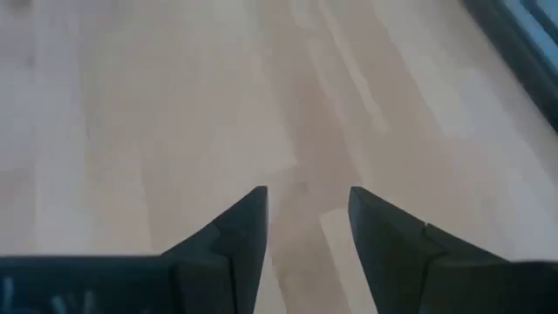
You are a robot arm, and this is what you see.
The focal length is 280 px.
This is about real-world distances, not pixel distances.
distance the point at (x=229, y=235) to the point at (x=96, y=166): 0.252m
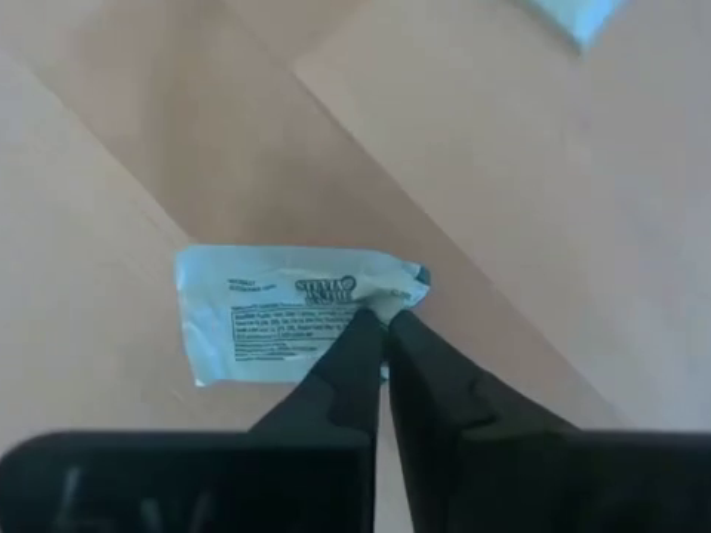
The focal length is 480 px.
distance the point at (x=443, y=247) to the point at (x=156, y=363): 0.081m
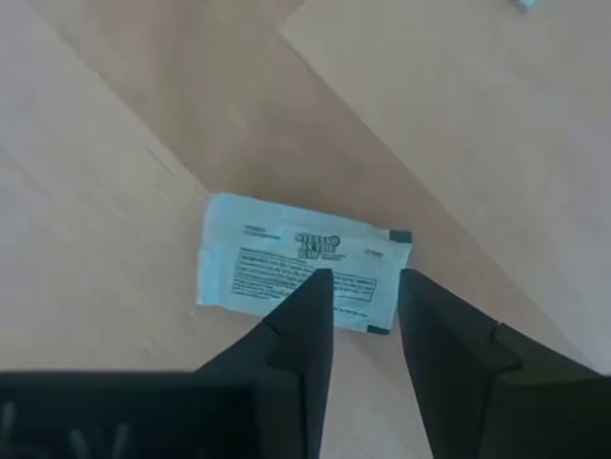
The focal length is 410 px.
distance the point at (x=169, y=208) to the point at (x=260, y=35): 0.059m
